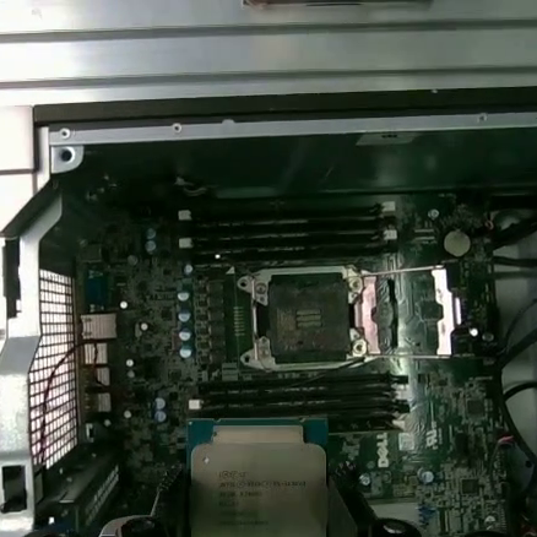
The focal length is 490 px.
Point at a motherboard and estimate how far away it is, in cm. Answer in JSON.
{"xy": [341, 309], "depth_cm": 36.0}
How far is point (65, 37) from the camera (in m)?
0.388
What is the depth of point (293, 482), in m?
0.151
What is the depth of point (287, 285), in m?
0.361
